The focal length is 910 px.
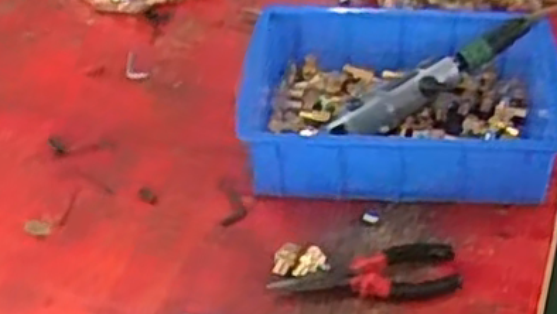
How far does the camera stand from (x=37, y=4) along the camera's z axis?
1.116 meters

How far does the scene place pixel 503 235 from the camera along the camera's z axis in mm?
807

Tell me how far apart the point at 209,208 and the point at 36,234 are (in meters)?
0.161

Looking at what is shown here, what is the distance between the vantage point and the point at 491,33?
0.896m

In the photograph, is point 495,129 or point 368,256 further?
point 495,129

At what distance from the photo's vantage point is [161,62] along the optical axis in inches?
40.18

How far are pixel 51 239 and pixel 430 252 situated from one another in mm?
347

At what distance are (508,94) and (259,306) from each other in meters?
0.344

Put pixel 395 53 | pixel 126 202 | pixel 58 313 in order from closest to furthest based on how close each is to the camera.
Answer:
pixel 58 313, pixel 126 202, pixel 395 53

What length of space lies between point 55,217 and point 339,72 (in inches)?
12.76

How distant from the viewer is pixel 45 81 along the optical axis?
1.015 m

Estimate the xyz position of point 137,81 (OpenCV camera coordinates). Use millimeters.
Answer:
(-154, -83, 1012)

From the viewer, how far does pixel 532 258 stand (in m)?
0.782

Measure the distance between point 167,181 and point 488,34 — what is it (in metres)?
0.348

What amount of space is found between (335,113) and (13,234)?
0.325 m

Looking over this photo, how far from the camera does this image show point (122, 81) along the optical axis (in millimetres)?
1018

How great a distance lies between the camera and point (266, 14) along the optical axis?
3.078 ft

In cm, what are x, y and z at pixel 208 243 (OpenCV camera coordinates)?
(-6.4, 8.0, 83.2)

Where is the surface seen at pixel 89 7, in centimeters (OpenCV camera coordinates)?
(-22.0, -17.4, 108.7)

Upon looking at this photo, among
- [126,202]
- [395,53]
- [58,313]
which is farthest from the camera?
[395,53]

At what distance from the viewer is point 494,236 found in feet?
2.636

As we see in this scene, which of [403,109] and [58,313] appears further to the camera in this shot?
[403,109]
